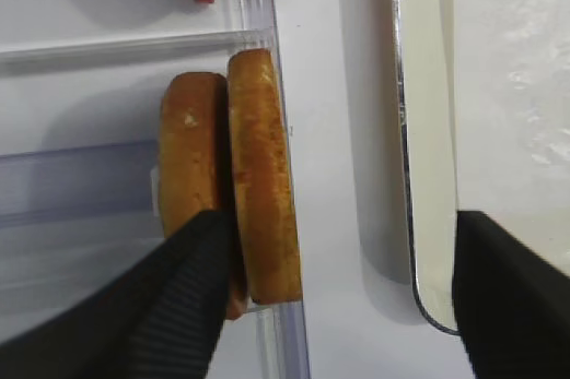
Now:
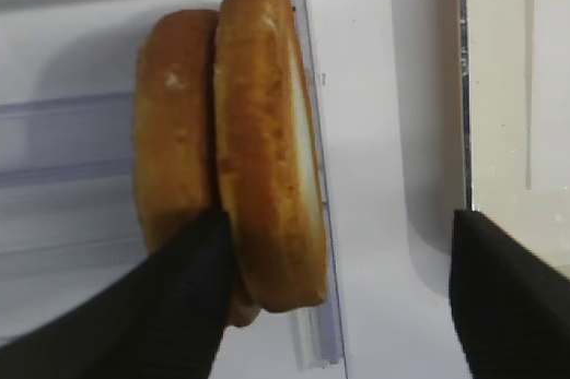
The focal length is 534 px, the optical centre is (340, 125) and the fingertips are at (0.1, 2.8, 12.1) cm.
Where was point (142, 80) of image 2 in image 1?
[165, 119]
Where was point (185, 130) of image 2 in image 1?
[199, 154]
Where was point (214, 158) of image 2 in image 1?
[229, 173]
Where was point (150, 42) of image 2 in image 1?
[169, 92]
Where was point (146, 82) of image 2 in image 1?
[168, 121]
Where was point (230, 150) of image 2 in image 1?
[242, 166]
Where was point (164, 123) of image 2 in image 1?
[184, 150]
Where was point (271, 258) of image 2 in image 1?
[271, 248]
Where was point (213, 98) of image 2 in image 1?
[229, 130]
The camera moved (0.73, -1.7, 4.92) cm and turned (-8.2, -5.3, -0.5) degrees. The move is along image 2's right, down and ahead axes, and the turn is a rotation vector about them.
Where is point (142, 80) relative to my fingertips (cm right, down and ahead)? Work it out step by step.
Match in image 1: (165, 119)
Lens distortion: small
Corrected for the turn = (165, 119) rotated by (8.2, 5.3, 0.5) degrees = (217, 42)
Parallax in x = 217 - 142 = 75 px
Pixels from centre = 217 - 340 = -123 px
Depth = (focal length * move right - pixels from centre * move ahead) / parallax = (534 * 0.73 - (-123) * 4.92) / 75 = (389.82 - (-605.16)) / 75 = 994.98 / 75 = 13.3 cm
Right of the camera = (x - centre x) * depth / focal length = (142 - 340) * 13.3 / 534 = -4.9 cm
Down from the camera = (y - centre y) * depth / focal length = (80 - 125) * 13.3 / 534 = -1.1 cm
Offset = (right, down, depth) - fingertips = (-4.9, -1.1, 13.3) - (0.1, 2.8, 12.1) = (-5.0, -3.9, 1.2) cm
Would the fingertips close on that exact spot? no
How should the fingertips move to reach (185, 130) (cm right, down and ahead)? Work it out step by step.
Match in image 1: (199, 154)
Lens distortion: small
Corrected for the turn = (199, 154) rotated by (8.2, 5.3, 0.5) degrees = (251, 77)
Parallax in x = 251 - 185 = 66 px
Pixels from centre = 251 - 340 = -89 px
Depth = (focal length * move right - pixels from centre * move ahead) / parallax = (534 * 0.73 - (-89) * 4.92) / 66 = (389.82 - (-437.88)) / 66 = 827.7 / 66 = 12.5 cm
Right of the camera = (x - centre x) * depth / focal length = (185 - 340) * 12.5 / 534 = -3.6 cm
Down from the camera = (y - centre y) * depth / focal length = (130 - 125) * 12.5 / 534 = 0.1 cm
Offset = (right, down, depth) - fingertips = (-3.6, 0.1, 12.5) - (0.1, 2.8, 12.1) = (-3.7, -2.7, 0.4) cm
Would the fingertips close on that exact spot? no
